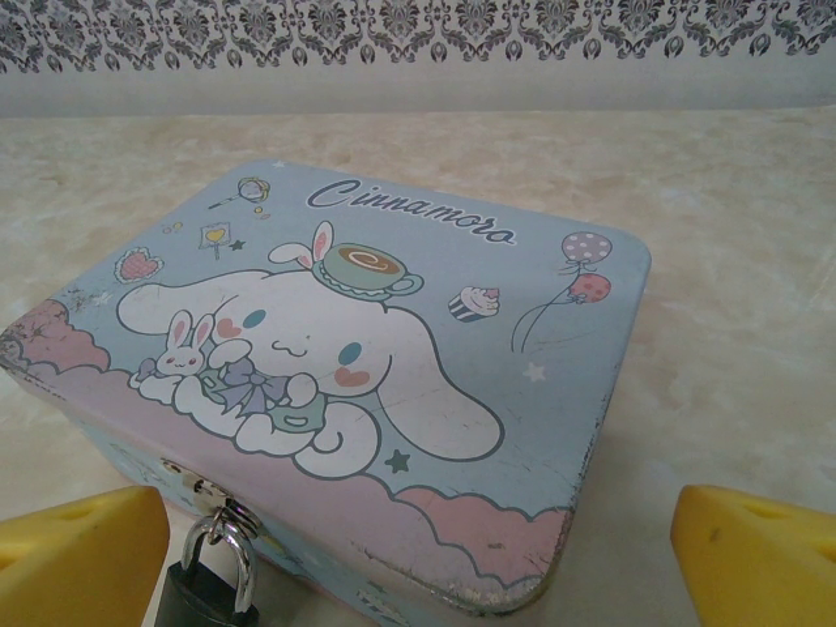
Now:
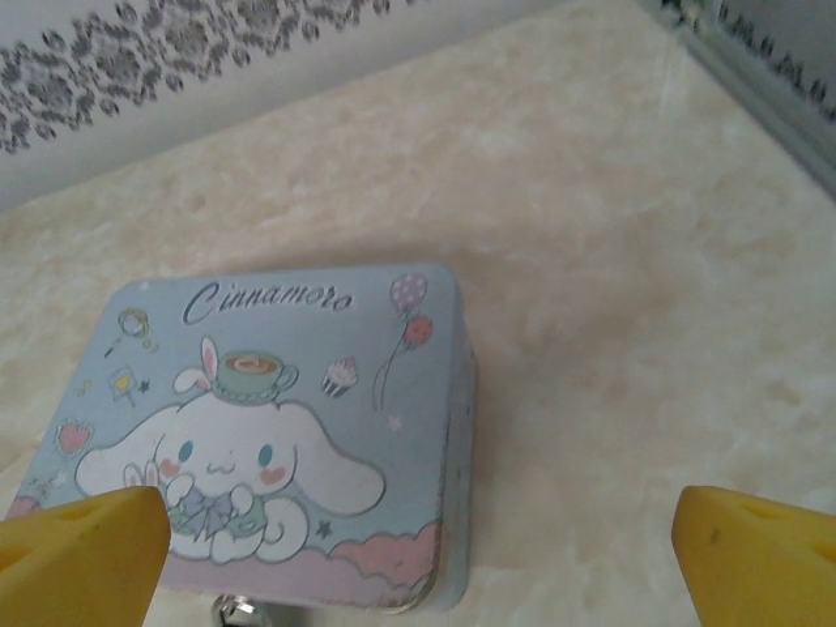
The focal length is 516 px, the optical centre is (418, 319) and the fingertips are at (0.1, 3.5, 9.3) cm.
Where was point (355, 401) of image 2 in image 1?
[488, 334]
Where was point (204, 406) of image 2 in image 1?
[295, 283]
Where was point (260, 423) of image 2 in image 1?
[356, 319]
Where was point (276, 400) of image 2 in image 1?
[385, 303]
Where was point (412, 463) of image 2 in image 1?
[548, 425]
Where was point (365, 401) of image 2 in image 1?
[500, 337]
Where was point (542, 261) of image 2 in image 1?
[707, 322]
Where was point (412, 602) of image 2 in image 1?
[505, 607]
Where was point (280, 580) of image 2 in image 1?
[315, 501]
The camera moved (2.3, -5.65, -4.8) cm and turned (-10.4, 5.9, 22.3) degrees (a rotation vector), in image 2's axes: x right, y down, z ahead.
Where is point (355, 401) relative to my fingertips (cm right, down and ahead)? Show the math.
Same point in image 1: (488, 334)
Lens distortion: small
Without the rotation = (488, 334) rotated by (10.4, -5.9, -22.3) degrees = (419, 224)
Parallax in y = 224 - 401 = -177 px
Pixels from centre = 224 - 319 = -95 px
Depth = (focal length × move down - pixels from centre × move ahead) / parallax = (516 × (-5.65) - (-95) × (-4.8)) / (-177) = (-2915.4 - 456) / (-177) = -3371.4 / (-177) = 19.0 cm
Right of the camera = (x - centre x) × depth / focal length = (355 - 418) × 19.0 / 516 = -2.3 cm
Down from the camera = (y - centre y) × depth / focal length = (401 - 319) × 19.0 / 516 = 3.0 cm
Offset = (right, down, depth) - fingertips = (-2.3, 3.0, 19.0) - (0.1, 3.5, 9.3) = (-2.4, -0.5, 9.7) cm
Between the fingers? no
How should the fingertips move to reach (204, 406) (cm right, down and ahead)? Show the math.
Same point in image 1: (295, 283)
Lens distortion: small
Without the rotation = (295, 283) rotated by (10.4, -5.9, -22.3) degrees = (212, 250)
Parallax in y = 250 - 406 = -156 px
Pixels from centre = 250 - 319 = -69 px
Depth = (focal length × move down - pixels from centre × move ahead) / parallax = (516 × (-5.65) - (-69) × (-4.8)) / (-156) = (-2915.4 - 331.2) / (-156) = -3246.6 / (-156) = 20.8 cm
Right of the camera = (x - centre x) × depth / focal length = (204 - 418) × 20.8 / 516 = -8.6 cm
Down from the camera = (y - centre y) × depth / focal length = (406 - 319) × 20.8 / 516 = 3.5 cm
Offset = (right, down, depth) - fingertips = (-8.6, 3.5, 20.8) - (0.1, 3.5, 9.3) = (-8.7, 0.0, 11.5) cm
Between the fingers? no
